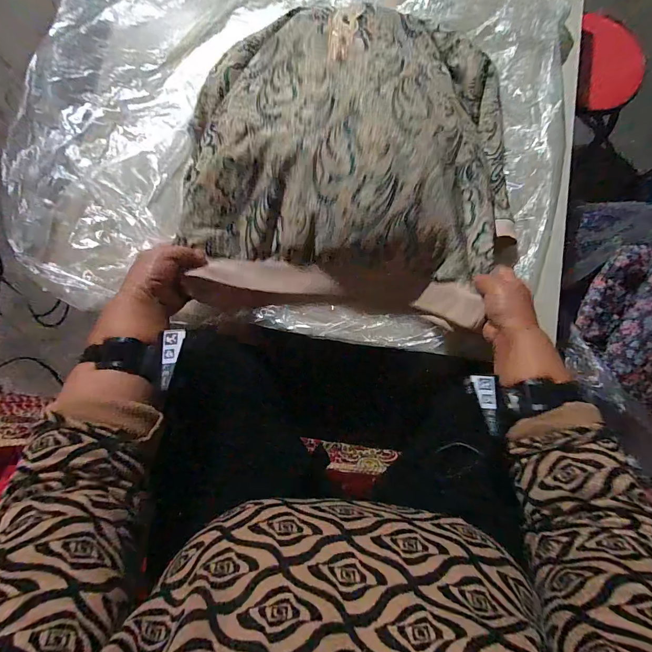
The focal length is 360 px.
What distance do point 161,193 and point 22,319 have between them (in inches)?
24.14

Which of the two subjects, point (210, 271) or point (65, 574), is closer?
point (65, 574)

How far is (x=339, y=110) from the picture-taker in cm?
50.4

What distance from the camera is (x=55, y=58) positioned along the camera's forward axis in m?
0.552

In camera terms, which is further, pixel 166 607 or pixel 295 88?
pixel 295 88

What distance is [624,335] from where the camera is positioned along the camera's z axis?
0.624 meters

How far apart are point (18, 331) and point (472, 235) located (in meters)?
1.048

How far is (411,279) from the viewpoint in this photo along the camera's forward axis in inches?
20.41

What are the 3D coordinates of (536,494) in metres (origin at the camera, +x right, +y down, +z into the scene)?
(0.202, 0.161, 0.338)

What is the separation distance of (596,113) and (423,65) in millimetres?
467

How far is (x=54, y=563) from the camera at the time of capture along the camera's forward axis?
0.734ft

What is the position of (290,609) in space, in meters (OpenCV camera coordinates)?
(-0.021, 0.166, 0.211)

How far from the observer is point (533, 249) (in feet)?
1.827

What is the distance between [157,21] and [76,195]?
1.013 feet

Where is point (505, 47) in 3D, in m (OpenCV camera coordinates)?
(0.295, -0.457, 0.578)

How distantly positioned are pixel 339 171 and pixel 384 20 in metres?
0.317

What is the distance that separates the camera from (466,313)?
0.480m

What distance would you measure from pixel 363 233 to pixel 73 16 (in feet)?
2.043

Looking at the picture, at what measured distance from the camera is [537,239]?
557 mm

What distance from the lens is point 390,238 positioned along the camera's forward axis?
0.485m

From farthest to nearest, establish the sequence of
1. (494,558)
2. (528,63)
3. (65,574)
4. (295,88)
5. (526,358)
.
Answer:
(528,63) → (295,88) → (526,358) → (494,558) → (65,574)

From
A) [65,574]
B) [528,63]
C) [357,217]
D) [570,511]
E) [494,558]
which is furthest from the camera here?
[528,63]

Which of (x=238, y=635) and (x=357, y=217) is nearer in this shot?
(x=238, y=635)
